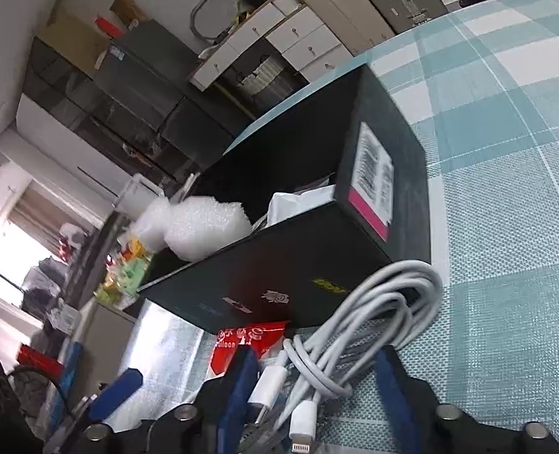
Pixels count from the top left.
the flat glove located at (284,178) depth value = flat glove not visible
